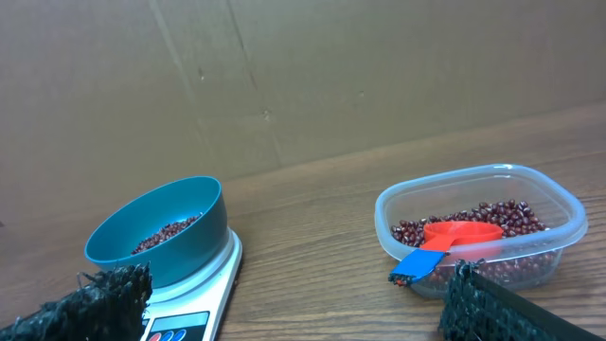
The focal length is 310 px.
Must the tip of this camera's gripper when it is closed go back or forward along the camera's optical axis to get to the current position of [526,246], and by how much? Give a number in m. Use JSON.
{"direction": "forward", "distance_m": 0.128}

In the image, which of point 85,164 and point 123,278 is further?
point 85,164

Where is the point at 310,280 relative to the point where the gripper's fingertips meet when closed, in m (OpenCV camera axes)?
(0.011, 0.091, 0.252)

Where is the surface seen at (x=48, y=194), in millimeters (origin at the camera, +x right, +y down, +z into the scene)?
(-619, 63, 748)

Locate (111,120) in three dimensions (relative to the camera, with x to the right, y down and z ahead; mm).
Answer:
(-400, -102, 645)

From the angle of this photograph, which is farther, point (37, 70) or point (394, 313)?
point (37, 70)

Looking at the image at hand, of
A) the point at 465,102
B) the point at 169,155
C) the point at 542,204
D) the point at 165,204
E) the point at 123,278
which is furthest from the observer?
the point at 169,155

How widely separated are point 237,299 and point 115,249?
0.563 ft

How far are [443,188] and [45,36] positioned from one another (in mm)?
742

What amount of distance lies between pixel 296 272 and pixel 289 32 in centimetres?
40.0

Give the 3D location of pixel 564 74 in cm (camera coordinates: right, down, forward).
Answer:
(44.3, -15.9, 51.0)

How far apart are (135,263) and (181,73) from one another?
40.3cm

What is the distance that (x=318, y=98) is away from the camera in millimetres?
580

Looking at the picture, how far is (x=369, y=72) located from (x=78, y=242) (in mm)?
656

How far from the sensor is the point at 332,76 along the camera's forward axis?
22.03 inches

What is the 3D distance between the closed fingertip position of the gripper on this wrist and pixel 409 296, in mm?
241

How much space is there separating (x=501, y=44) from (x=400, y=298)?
1.496 feet

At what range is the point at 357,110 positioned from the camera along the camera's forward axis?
58.2cm

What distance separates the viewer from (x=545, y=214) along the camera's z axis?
275mm

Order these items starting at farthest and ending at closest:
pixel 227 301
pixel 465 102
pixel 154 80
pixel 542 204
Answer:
pixel 154 80 > pixel 465 102 > pixel 227 301 > pixel 542 204

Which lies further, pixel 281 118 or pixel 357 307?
pixel 281 118

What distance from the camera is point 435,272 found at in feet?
0.829

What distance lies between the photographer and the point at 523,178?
29.7 centimetres

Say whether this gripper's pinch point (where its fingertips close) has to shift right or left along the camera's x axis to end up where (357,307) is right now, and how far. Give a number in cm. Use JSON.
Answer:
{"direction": "right", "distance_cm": 5.6}

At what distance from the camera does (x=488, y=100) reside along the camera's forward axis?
545mm

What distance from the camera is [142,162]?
68.1 centimetres

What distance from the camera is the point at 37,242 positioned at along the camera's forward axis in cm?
66.1
